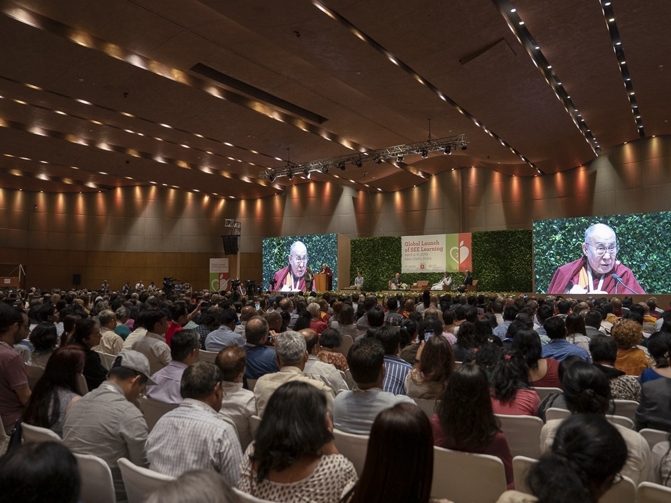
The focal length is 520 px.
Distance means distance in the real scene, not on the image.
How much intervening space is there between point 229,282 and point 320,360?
1936 cm

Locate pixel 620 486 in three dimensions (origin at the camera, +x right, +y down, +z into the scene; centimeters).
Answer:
(101, 84, 187)

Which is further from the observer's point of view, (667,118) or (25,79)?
(667,118)

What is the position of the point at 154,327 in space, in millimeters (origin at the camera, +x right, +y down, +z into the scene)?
(-1774, 750, 5036)

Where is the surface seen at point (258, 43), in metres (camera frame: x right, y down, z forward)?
(-1.51, -4.07, 10.11)

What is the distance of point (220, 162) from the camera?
735 inches

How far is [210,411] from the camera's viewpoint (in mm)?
2336

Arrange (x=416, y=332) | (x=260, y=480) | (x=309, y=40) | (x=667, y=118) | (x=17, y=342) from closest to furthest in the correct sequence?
(x=260, y=480)
(x=17, y=342)
(x=416, y=332)
(x=309, y=40)
(x=667, y=118)

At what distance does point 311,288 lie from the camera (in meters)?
20.4

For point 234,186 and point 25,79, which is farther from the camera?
point 234,186

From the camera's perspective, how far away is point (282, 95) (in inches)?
503

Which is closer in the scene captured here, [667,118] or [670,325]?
[670,325]

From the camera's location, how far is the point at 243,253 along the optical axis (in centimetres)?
2482

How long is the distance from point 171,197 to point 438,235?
12855 millimetres

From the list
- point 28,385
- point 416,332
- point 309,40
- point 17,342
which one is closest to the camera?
point 28,385

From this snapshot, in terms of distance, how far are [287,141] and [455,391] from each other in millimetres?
14612

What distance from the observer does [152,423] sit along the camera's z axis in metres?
3.42

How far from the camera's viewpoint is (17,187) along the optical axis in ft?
71.2

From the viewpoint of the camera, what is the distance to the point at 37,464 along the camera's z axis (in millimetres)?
1134

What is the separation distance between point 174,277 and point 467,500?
23.4m

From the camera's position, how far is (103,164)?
18.3 metres

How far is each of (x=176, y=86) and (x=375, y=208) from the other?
480 inches

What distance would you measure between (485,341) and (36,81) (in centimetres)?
1119
